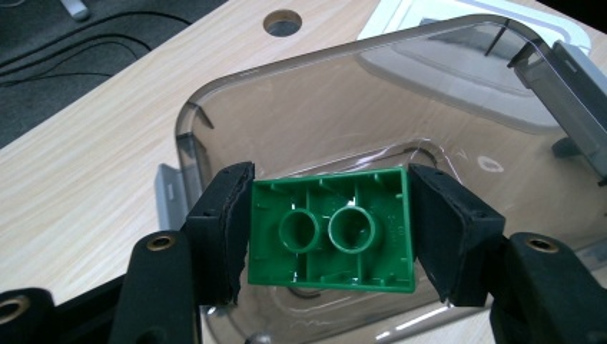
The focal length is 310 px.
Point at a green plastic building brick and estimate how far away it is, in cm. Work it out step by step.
Location: (331, 217)
Edges: (252, 230), (408, 230)
Size in pixels = 408 - 252 = 156 px
True size ~ 4.5 cm
Distance from the camera = focal length * true size / size in pixels = 310 * 4.5 / 156 = 8.9 cm
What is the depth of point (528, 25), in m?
0.38
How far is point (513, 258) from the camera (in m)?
0.07
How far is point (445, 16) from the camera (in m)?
0.39
